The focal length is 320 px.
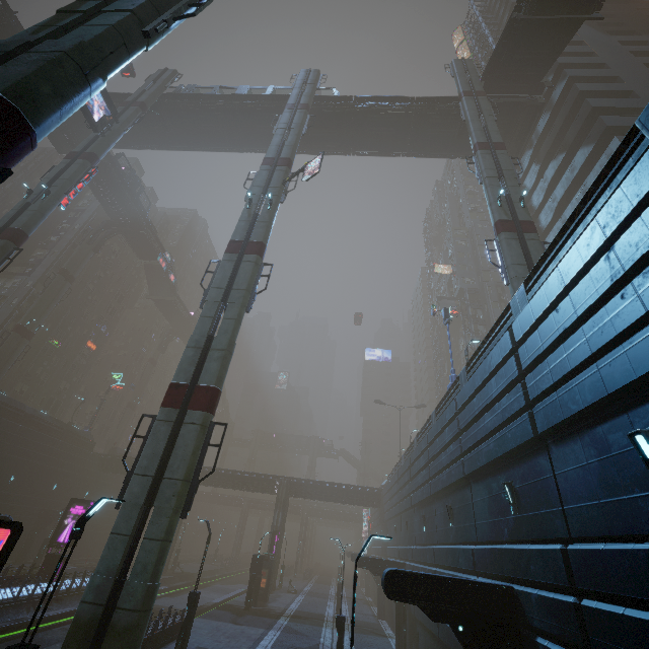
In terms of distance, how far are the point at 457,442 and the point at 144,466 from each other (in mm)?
12992

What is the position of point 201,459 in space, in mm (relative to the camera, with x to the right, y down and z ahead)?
(-4687, 5150, 12344)

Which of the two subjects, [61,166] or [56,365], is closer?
[61,166]

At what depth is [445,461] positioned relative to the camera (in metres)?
16.3

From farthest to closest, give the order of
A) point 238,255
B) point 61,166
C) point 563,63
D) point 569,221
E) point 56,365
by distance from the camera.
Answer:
point 56,365 > point 563,63 > point 61,166 > point 238,255 > point 569,221

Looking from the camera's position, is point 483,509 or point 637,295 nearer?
point 637,295

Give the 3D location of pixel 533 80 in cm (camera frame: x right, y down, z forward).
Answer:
(1862, -2169, 2886)

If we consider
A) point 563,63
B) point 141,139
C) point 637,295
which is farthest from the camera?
point 141,139

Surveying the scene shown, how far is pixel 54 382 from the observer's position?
49.1 metres

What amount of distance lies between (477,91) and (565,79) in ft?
25.3

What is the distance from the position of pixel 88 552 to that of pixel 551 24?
250 ft

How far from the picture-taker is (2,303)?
42531 millimetres

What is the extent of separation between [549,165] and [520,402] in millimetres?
30613

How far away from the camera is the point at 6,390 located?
4203 cm

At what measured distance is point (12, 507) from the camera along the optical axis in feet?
112

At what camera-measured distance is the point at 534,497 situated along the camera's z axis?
8875 mm

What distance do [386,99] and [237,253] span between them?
992 inches

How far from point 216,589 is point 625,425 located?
52.3 metres

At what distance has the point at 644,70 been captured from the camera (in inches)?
1109

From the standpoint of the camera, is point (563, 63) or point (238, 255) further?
point (563, 63)

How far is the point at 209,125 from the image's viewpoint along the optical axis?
35.2 metres

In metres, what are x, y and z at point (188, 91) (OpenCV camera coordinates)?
(-14.59, -24.90, 34.72)

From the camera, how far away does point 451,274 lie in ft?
182
